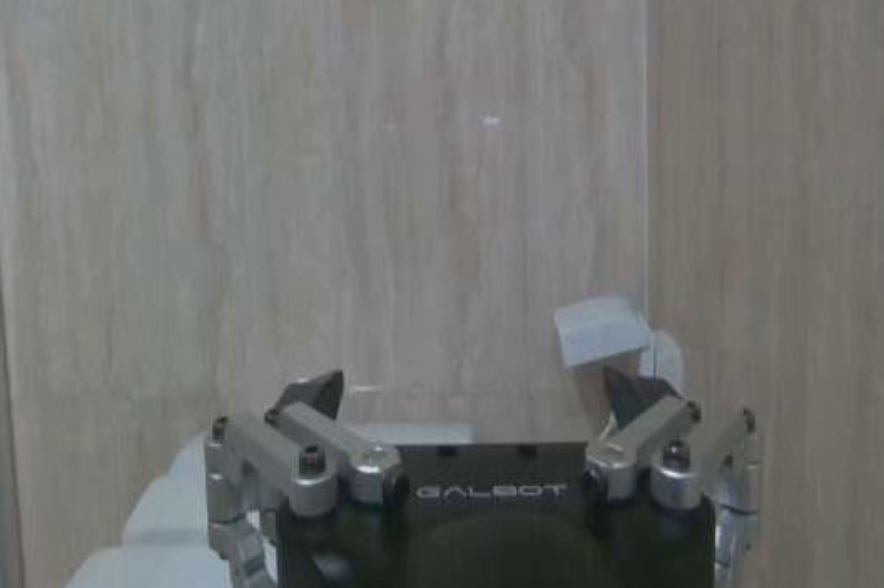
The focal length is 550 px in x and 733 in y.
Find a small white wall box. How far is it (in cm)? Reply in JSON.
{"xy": [604, 328], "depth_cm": 67.5}
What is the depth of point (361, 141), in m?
0.827
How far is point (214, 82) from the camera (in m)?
0.844
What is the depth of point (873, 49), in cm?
34.1
